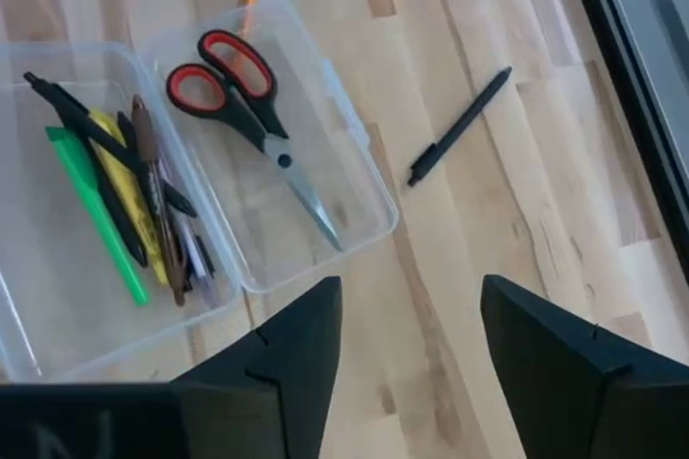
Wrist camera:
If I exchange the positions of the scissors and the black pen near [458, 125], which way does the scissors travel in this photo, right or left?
Right.
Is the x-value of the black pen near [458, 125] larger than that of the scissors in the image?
Yes.
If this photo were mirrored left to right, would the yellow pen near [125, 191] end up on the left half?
No.
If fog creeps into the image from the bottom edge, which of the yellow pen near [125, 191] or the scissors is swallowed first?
The yellow pen.
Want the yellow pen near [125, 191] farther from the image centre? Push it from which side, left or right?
Right.
